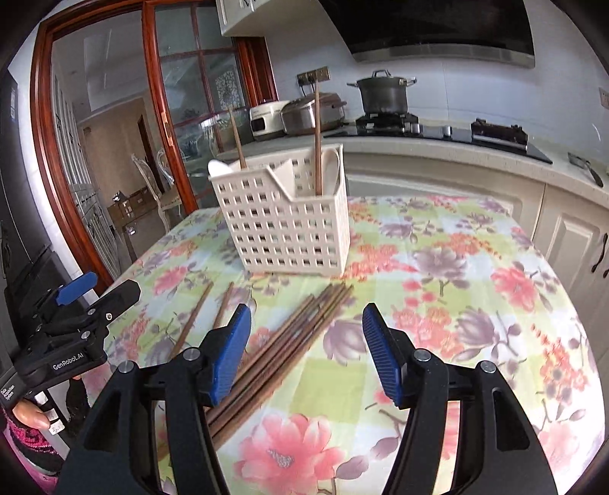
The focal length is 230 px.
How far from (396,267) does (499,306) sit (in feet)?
0.480

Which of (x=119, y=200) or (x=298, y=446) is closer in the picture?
(x=298, y=446)

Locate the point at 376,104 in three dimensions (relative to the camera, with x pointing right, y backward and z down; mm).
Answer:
(271, -747, -564)

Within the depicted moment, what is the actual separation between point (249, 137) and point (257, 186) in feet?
5.230

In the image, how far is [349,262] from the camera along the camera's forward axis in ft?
1.034

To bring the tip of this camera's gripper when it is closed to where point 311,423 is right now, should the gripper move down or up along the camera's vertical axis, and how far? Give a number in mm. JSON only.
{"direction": "down", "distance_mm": 100}

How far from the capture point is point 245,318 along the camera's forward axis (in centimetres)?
11.2

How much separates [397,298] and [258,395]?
17.6cm

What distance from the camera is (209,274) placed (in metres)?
0.352

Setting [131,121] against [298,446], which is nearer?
[298,446]

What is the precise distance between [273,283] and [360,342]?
14.5 centimetres

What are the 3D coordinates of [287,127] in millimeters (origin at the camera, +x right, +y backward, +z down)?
(-97, -1088, -637)

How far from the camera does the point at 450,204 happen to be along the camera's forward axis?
1.347 ft

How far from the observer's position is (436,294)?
0.773 ft

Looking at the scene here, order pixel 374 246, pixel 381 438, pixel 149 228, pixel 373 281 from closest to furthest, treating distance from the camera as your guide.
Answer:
pixel 381 438 → pixel 373 281 → pixel 374 246 → pixel 149 228

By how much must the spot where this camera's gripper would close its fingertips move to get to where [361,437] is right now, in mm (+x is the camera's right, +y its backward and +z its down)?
(41, -4, 104)

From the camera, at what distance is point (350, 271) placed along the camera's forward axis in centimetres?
30.1

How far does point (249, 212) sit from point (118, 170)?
604.6 cm

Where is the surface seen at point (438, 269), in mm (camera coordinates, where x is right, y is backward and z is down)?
(170, -268, 23)

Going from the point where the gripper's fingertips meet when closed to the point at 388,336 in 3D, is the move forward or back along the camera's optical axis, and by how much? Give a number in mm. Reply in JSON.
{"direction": "back", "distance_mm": 41}

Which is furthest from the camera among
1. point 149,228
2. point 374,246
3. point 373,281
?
point 149,228

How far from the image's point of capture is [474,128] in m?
0.549

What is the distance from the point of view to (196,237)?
1.596 ft

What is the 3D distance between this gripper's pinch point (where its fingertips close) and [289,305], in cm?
14.3

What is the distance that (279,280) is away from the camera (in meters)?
0.309

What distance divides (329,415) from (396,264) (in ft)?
0.684

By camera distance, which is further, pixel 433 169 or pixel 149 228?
pixel 149 228
